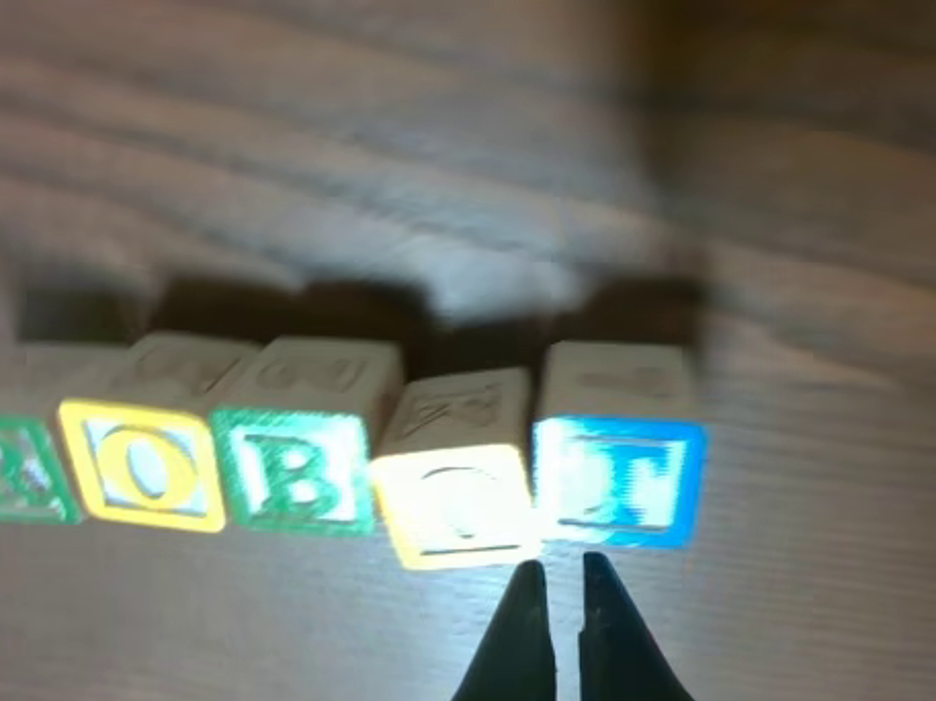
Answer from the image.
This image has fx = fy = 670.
What's the depth to the green block near 293,454 in m? Roughly is fine. 0.13
What's the depth to the yellow block near 138,447 in m? Roughly is fine. 0.13
What's the grasp width for the green block near 293,454 in m? Roughly is fine. 0.03
